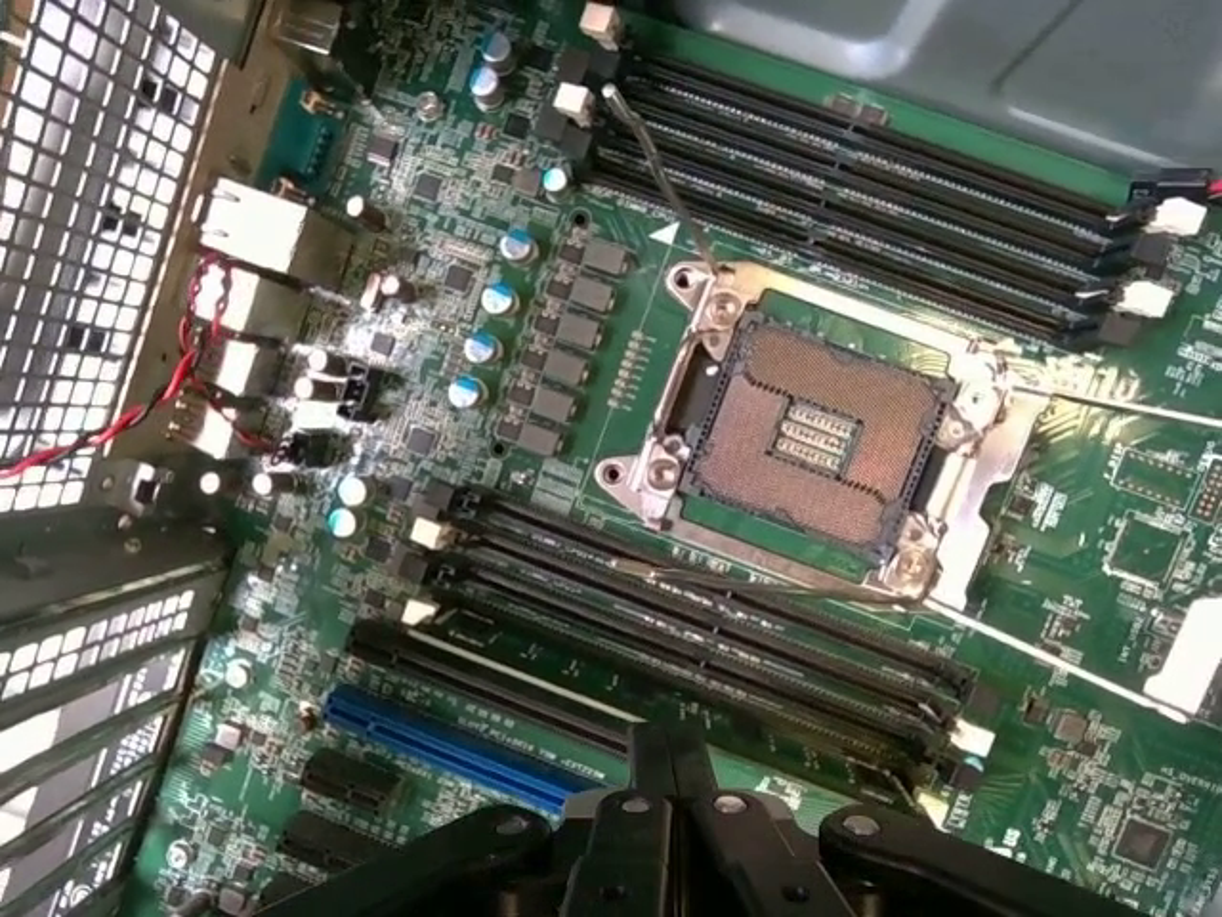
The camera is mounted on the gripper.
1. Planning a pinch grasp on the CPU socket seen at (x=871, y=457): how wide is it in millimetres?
85 mm
